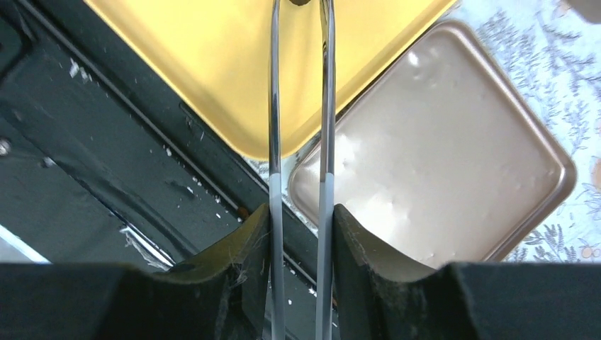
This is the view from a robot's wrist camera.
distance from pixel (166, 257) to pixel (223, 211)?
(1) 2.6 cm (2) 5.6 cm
2
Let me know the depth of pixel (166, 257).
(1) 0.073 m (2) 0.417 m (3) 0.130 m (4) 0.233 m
4
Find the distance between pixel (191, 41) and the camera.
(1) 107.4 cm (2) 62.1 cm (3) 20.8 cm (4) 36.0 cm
3
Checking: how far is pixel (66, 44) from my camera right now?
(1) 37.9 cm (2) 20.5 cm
2
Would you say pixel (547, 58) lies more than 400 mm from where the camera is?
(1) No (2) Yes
1
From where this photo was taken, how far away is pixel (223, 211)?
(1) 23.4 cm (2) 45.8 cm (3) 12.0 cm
1
